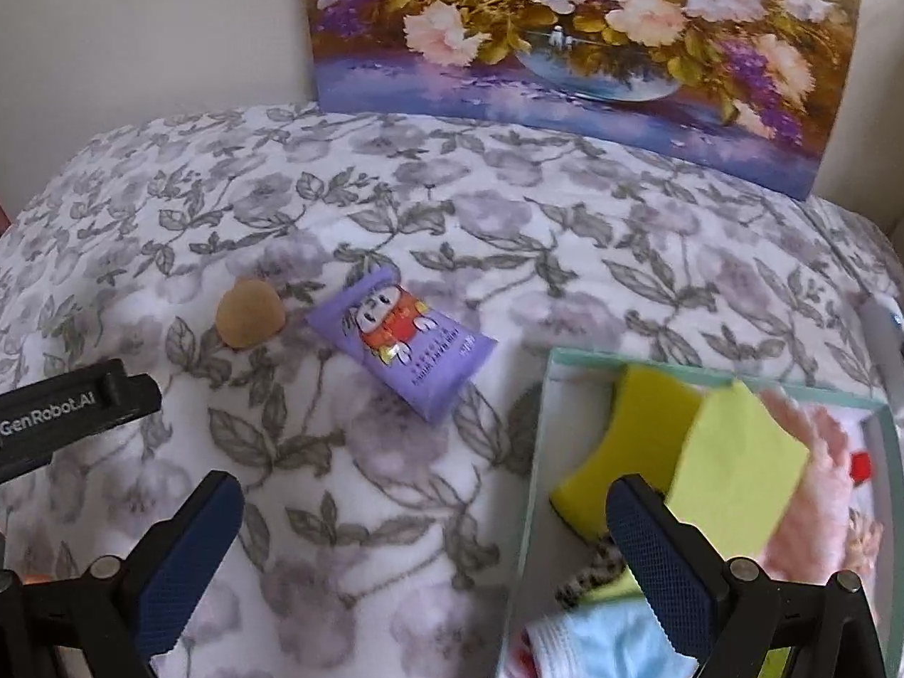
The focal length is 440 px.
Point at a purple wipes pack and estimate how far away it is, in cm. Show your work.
Pixel: (418, 350)
Opposite edges: (338, 294), (464, 383)
Size in pixels = √((464 − 338)² + (383 − 294)²) = 154 px
Real size ≈ 9.4 cm
Depth = focal length × real size / size in pixels = 440 × 9.4 / 154 = 26.9 cm
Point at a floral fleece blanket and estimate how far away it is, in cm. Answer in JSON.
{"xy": [343, 639], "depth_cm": 18.3}
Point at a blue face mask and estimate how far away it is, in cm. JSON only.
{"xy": [612, 674], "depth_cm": 11.9}
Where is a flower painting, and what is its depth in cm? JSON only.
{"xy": [659, 26], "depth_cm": 28.5}
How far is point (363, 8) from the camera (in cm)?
35.6
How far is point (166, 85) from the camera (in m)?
0.509
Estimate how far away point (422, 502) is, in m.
0.222
